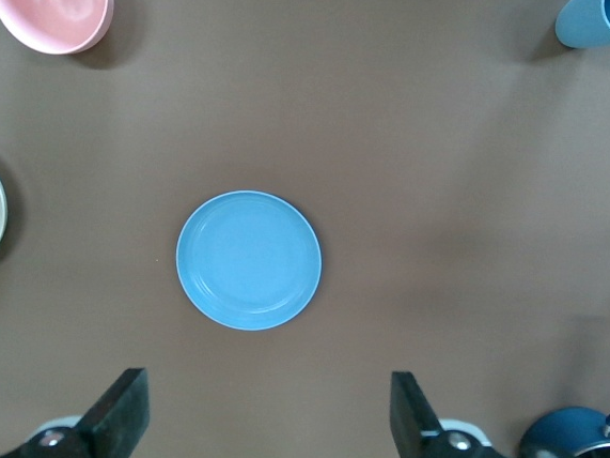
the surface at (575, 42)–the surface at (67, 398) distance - 34 inches
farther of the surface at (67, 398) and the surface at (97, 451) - the surface at (67, 398)
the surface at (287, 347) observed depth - 24 inches
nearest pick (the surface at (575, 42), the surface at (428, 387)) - the surface at (575, 42)
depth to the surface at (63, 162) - 22 inches
